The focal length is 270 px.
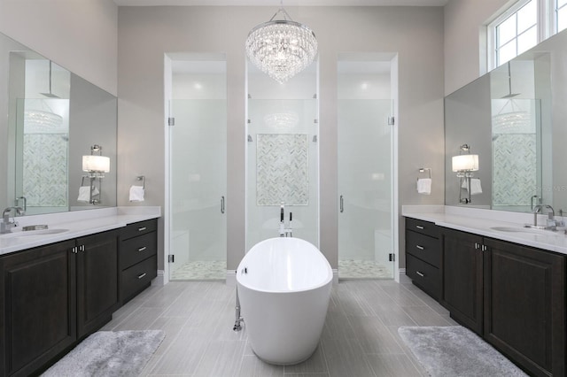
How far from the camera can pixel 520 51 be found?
259 cm

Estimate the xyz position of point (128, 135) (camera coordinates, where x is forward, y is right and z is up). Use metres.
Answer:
(3.37, -1.92, 0.65)

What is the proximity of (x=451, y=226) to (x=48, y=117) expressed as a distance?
365cm

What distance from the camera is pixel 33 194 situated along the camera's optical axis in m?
2.22

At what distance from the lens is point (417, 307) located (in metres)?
2.69

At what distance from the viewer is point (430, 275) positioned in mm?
2828

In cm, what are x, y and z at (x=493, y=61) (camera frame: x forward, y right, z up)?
(293, 226, 137)

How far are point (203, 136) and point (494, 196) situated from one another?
3.34m

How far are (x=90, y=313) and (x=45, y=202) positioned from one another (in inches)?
41.2

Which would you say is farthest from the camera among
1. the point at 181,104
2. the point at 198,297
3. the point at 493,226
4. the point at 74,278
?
the point at 181,104

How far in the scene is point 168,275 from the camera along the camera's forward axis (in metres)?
3.43

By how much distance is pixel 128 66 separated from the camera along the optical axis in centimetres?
337

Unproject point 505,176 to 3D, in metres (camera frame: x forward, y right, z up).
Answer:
(2.53, 2.07, 0.11)

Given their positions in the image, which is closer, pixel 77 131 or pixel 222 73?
pixel 77 131

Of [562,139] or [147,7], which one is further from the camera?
[147,7]

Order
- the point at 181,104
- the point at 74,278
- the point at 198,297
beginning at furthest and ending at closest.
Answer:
the point at 181,104
the point at 198,297
the point at 74,278

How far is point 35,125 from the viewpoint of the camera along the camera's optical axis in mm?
2219

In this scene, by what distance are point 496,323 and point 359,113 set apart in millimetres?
2681

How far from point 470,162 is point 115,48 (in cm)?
438

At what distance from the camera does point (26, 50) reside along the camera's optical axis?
220cm

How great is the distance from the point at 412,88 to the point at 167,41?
3.12 meters

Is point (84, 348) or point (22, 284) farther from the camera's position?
point (84, 348)

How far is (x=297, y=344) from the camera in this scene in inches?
65.8
